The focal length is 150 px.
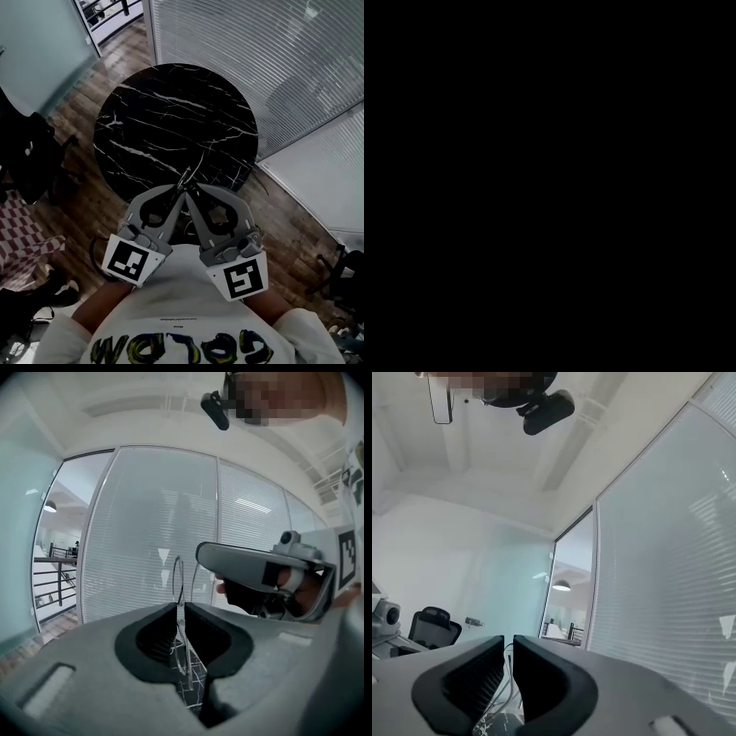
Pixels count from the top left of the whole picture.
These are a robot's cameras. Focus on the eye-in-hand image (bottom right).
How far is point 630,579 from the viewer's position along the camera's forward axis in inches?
30.82

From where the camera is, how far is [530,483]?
2.06 metres

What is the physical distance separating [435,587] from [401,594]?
0.46 meters

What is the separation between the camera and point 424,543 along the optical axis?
1.30 m

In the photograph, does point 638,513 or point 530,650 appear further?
point 638,513

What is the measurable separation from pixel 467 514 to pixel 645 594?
1940mm

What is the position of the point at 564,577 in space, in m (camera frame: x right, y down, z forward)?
(0.241, 0.503, 3.228)

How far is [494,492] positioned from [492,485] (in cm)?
11.8

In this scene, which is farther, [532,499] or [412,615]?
[532,499]

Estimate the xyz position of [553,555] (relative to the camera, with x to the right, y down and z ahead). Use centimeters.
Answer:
(-1.1, 2.5, 194.5)

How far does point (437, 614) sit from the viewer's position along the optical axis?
3.351 ft

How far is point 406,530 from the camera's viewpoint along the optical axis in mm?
1226

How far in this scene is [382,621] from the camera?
0.193ft

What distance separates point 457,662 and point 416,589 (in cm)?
186.0

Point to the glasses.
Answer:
(507, 672)

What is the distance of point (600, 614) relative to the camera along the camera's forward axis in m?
0.90

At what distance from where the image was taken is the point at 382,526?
1.07 meters

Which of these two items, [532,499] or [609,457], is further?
[532,499]
